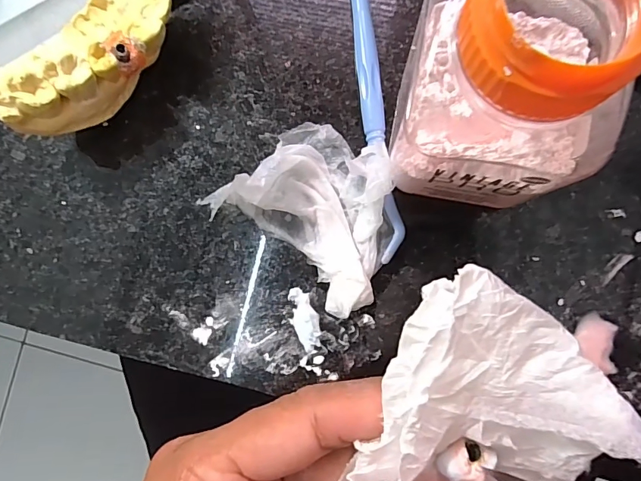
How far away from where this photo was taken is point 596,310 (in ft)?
0.408

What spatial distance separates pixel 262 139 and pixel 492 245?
0.255 feet

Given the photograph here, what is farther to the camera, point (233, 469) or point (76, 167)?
point (76, 167)

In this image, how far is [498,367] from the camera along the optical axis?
0.088 meters

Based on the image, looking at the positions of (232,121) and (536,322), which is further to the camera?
(232,121)

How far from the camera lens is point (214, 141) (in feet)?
0.440

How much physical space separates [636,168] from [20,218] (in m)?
0.191

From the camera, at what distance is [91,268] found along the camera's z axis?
5.27 inches

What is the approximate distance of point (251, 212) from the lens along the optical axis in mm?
132

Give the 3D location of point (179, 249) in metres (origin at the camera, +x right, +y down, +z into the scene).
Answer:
(-0.044, 0.003, 0.132)

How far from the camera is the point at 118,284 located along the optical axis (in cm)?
13.3

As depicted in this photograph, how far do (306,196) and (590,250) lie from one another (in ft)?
0.281

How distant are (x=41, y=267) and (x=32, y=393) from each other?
1.045m

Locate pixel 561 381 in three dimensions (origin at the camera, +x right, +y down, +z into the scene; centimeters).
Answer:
(4.9, 2.9, 8.7)

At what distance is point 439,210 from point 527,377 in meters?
0.056

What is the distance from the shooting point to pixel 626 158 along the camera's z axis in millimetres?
126

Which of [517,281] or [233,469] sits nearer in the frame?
[233,469]

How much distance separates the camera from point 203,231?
0.435ft

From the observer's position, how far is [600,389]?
86 mm

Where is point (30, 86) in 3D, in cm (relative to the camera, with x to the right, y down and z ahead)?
(-7.5, -4.0, 11.0)

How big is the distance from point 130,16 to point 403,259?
0.105 metres
